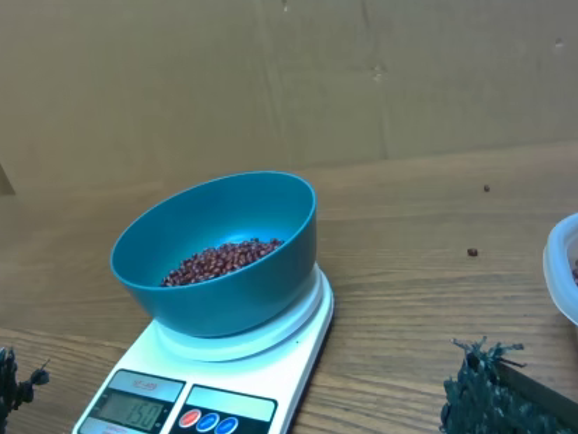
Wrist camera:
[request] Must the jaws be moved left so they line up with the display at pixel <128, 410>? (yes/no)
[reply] Yes
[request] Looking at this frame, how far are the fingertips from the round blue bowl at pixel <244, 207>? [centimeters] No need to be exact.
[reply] About 34 centimeters
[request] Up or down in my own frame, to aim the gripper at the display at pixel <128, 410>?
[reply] Down
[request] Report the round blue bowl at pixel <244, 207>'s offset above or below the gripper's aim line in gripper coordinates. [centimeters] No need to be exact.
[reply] 11 centimeters down
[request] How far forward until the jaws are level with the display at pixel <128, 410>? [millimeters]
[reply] About 164 millimeters
